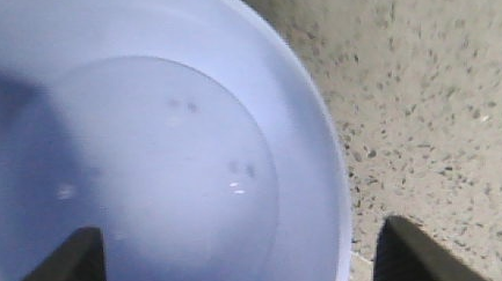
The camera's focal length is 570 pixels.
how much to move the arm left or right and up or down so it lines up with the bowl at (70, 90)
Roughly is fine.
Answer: 7 cm left / 0 cm up
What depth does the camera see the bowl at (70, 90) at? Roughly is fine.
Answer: 22 cm
